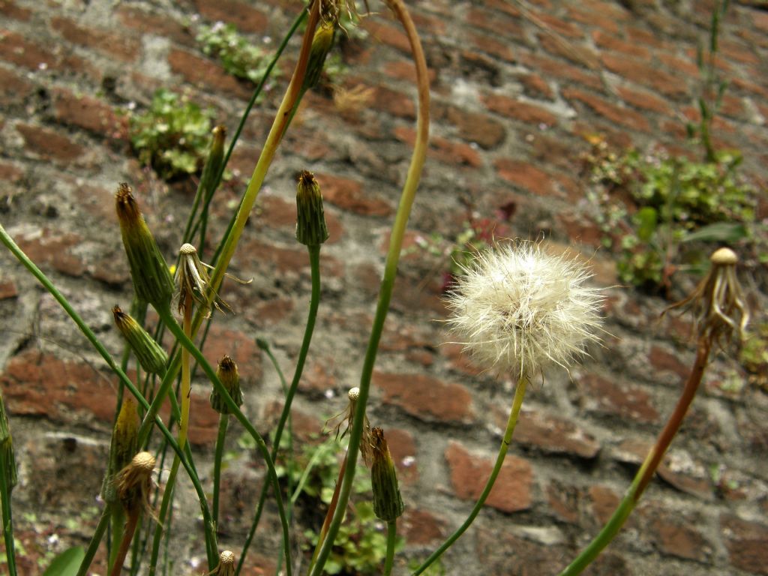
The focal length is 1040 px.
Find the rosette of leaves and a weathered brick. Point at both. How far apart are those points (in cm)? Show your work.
Rosette of leaves: at (171, 135), depth ≈ 164.0 cm
Weathered brick: at (425, 397), depth ≈ 157.8 cm
Difference in the image plane ≈ 57.1 cm
Depth difference = 164.0 - 157.8 = 6.2 cm
Straight-line distance = sqrt(difference in the image plane^2 + depth difference^2) = sqrt(57.1^2 + 6.2^2) = 57.4 cm
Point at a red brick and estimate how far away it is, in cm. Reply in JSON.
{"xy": [550, 434], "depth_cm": 161.8}
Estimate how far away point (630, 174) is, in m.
2.048
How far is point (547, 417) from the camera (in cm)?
163.5
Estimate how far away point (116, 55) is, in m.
1.674
